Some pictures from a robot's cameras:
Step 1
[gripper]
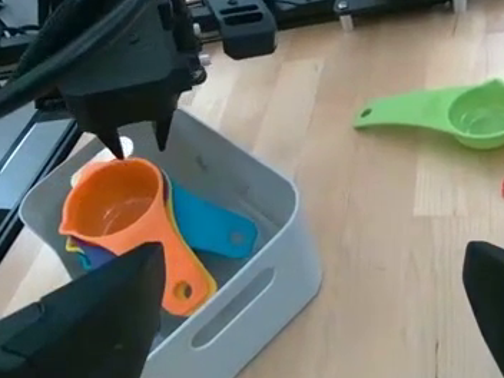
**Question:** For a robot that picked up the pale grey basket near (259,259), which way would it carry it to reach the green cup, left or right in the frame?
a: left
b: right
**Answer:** b

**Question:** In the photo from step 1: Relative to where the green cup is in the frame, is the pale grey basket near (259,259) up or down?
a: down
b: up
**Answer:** a

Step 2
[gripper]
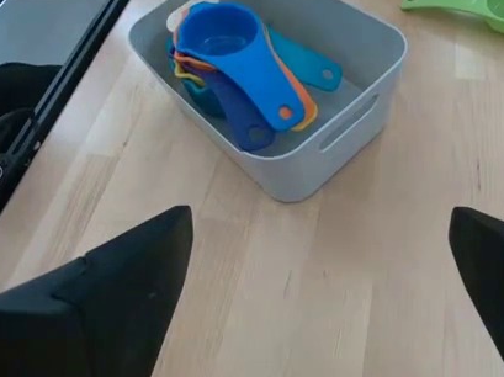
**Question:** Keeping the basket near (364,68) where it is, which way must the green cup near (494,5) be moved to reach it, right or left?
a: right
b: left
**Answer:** b

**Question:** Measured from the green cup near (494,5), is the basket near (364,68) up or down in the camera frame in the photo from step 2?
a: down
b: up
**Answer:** a

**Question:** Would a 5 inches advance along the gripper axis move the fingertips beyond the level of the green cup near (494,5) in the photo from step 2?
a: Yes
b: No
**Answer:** b

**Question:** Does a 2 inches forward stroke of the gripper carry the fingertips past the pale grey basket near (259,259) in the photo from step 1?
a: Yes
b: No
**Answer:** b

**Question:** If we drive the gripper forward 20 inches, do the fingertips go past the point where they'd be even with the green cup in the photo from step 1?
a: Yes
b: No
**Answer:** a

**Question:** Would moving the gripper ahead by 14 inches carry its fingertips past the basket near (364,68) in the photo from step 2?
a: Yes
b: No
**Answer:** a

